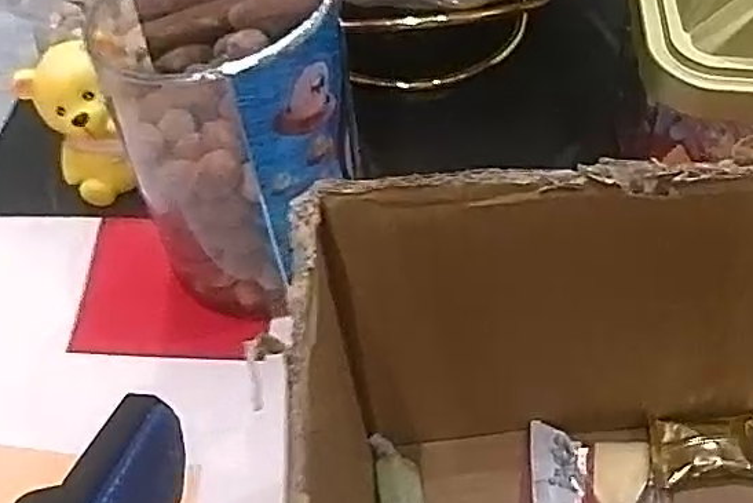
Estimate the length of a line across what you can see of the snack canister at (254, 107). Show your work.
True size ≈ 8.6 cm
Endpoints: (119, 123), (349, 96)
Apparent size = sqrt((349 - 119)^2 + (123 - 96)^2) = 232 px
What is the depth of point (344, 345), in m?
0.24
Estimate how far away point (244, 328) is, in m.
0.36
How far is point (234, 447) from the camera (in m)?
0.32
